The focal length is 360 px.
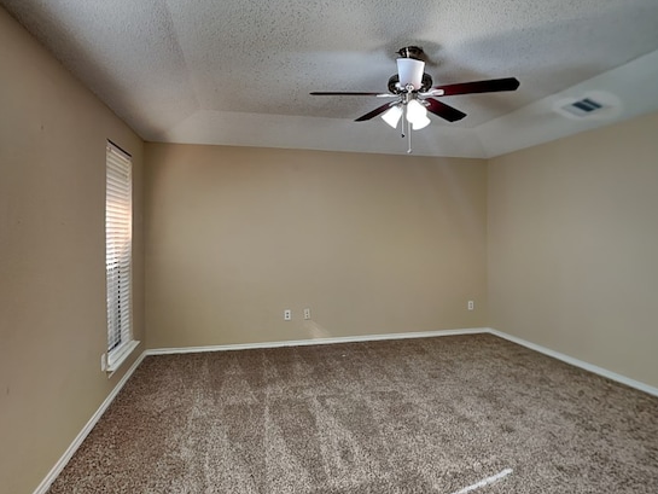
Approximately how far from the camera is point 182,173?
385 cm

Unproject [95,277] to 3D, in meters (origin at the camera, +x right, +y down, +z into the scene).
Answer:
(-1.61, 0.21, 2.49)

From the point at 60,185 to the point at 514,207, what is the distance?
436 cm

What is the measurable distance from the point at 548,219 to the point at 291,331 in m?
3.07

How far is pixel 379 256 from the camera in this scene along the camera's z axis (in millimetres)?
4409

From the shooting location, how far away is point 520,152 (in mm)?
4207

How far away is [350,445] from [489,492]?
2.55 feet

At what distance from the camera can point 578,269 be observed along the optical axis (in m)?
3.54

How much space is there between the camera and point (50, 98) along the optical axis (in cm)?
192

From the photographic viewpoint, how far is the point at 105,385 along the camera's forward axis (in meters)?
2.64

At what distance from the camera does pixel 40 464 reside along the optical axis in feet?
5.82

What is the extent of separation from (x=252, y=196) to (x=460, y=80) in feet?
7.75

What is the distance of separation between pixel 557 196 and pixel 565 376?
1.78m

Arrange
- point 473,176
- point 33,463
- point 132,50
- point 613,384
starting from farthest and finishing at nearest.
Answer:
point 473,176
point 613,384
point 132,50
point 33,463

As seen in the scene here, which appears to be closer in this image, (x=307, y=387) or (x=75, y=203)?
(x=75, y=203)

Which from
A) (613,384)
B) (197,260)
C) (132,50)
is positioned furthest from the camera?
(197,260)

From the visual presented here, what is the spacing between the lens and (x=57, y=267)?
1.96m

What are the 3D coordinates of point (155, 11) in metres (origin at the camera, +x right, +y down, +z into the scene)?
(-0.84, -1.14, 1.75)

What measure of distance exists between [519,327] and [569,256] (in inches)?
41.7

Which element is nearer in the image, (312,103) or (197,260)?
(312,103)

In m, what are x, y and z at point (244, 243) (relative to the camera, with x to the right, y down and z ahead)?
(-0.94, -0.04, 4.03)

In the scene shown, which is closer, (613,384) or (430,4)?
(430,4)

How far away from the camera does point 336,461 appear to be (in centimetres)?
203
